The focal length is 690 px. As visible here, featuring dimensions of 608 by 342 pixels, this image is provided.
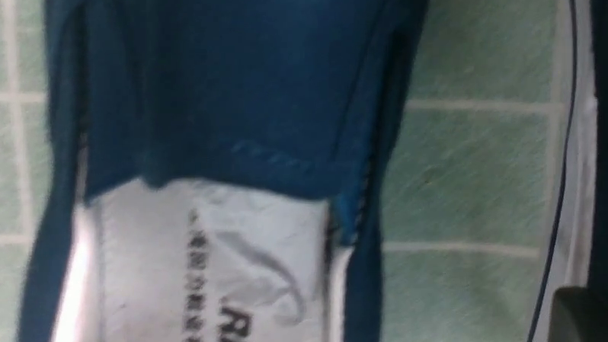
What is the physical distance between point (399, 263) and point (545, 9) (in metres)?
0.078

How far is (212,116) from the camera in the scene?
11.1 cm

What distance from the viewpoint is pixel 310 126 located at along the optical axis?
11.4cm

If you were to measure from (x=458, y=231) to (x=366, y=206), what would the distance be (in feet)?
0.217

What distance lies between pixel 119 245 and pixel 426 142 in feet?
0.276

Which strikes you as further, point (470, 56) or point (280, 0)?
point (470, 56)

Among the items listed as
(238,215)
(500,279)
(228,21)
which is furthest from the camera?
(500,279)

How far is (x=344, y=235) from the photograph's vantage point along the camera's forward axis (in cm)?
12.9

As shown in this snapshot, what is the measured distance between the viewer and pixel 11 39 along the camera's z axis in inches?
7.36

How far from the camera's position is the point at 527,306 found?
192 mm

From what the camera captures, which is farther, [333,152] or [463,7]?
[463,7]

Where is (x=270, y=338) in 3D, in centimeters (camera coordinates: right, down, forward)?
(-0.8, 4.2, 17.3)

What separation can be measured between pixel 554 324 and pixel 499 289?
0.250 feet

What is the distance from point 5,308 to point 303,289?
92 millimetres

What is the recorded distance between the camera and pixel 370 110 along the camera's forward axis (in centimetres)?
12.3

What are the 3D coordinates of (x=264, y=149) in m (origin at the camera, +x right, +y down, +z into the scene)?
(-0.006, -0.003, 0.112)

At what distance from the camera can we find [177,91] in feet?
0.365

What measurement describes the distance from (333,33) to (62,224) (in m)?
0.066

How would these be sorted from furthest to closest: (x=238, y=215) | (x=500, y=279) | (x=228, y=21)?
(x=500, y=279) → (x=238, y=215) → (x=228, y=21)

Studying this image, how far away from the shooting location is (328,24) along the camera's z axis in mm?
113

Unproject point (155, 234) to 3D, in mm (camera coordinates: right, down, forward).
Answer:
(-36, 16, 169)

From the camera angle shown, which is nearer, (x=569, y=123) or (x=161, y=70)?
(x=161, y=70)

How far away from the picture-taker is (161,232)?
16.9cm
